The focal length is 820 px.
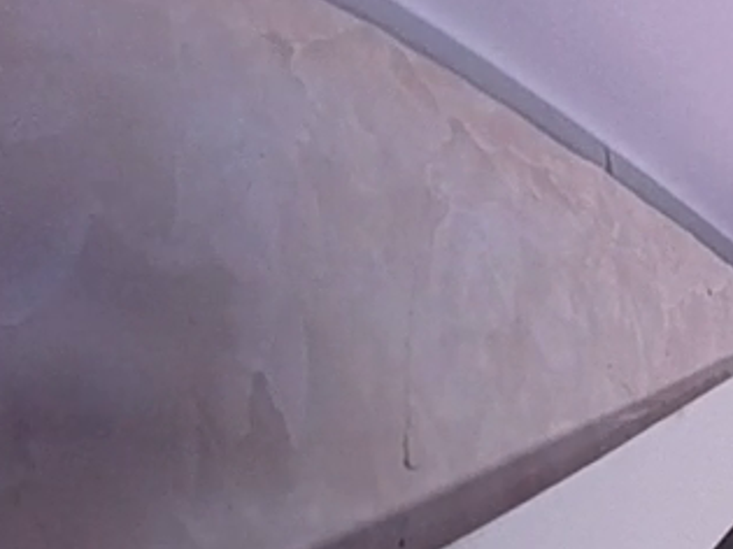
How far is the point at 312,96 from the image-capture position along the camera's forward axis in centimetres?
15.9

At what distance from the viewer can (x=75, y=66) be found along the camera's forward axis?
120 mm

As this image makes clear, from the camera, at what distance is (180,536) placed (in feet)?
0.375

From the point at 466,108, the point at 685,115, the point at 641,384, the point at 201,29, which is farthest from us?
the point at 685,115

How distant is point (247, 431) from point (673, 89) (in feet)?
0.649

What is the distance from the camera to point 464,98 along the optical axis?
201mm

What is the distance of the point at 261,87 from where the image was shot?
14.9 centimetres

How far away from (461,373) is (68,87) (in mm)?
100

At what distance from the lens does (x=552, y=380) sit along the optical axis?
0.662 feet

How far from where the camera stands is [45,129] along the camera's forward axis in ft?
0.372

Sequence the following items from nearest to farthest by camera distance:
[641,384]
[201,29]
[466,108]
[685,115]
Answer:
[201,29], [466,108], [641,384], [685,115]

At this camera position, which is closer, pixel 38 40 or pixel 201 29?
pixel 38 40

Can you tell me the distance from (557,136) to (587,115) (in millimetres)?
32

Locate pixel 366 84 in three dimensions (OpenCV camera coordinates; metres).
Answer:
(0.000, -0.041, 0.173)

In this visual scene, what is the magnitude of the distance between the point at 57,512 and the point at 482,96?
0.497 feet

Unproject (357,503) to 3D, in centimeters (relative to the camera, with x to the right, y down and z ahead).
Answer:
(-0.2, 4.1, 14.2)

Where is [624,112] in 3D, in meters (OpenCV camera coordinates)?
(0.089, -0.057, 0.273)

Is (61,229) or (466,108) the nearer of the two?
(61,229)

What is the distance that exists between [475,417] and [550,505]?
0.115 ft

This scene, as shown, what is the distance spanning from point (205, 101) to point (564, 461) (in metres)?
0.124

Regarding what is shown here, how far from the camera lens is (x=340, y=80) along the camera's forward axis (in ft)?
0.547

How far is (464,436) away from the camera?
0.558 feet

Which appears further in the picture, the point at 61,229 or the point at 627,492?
the point at 627,492
